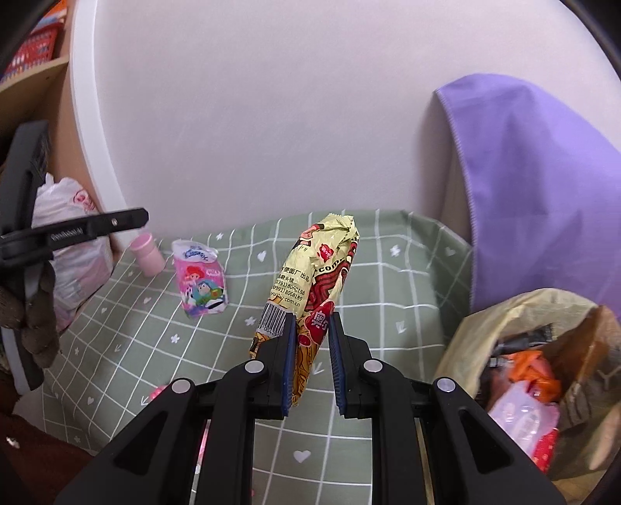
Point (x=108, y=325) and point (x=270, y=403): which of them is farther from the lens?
point (x=108, y=325)
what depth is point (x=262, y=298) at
12.6 inches
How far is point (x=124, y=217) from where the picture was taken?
6.3 inches
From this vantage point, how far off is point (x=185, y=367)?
9.6 inches
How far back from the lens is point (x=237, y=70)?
9.2 inches
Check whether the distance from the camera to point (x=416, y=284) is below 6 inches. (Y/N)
N
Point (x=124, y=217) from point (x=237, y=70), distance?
9.3 inches
